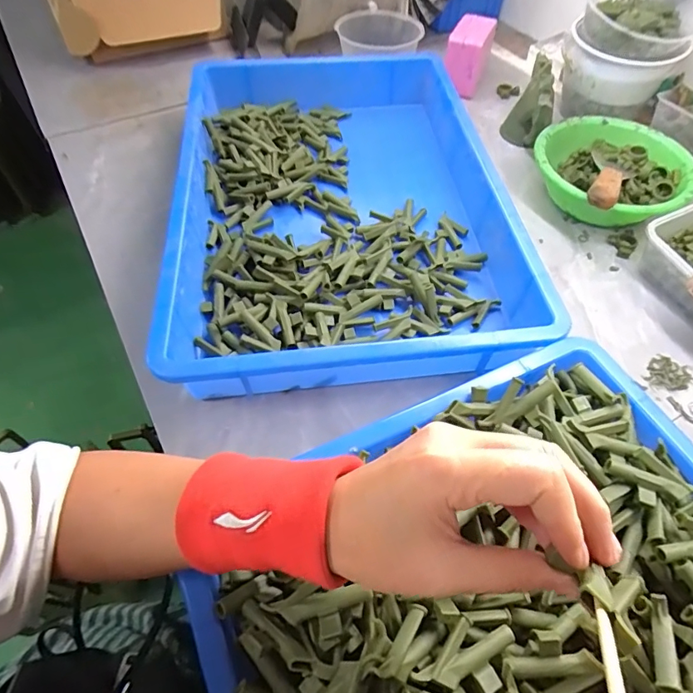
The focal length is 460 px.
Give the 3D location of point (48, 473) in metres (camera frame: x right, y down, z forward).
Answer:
(-0.186, 0.079, 0.298)

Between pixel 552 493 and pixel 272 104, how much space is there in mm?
736

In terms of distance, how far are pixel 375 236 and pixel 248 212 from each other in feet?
0.56

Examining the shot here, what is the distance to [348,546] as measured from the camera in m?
0.22

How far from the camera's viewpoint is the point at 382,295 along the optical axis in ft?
1.67

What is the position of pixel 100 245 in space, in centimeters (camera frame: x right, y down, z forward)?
(-30.6, -12.6, 59.3)

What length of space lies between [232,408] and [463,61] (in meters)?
0.65

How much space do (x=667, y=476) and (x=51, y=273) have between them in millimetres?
1803

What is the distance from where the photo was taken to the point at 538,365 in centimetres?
39.1

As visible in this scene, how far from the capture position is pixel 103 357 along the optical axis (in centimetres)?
147.8

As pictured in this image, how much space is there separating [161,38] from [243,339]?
0.70 meters

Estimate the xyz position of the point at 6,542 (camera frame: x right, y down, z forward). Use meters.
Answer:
(-0.195, 0.112, 0.274)

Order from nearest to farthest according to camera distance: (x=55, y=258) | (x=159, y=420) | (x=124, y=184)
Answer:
(x=159, y=420), (x=124, y=184), (x=55, y=258)

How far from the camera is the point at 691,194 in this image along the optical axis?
0.55 m

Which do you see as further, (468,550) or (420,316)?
(420,316)

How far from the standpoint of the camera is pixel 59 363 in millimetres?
1465

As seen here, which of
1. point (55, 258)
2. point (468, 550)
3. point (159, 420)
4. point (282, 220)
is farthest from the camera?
point (55, 258)

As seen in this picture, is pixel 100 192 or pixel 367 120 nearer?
pixel 100 192

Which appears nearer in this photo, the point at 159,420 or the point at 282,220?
the point at 159,420

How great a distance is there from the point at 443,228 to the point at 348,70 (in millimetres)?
332

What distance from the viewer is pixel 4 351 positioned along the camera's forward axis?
4.730 ft

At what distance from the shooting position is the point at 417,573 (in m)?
0.20

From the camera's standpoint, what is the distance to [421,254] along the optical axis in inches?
22.20
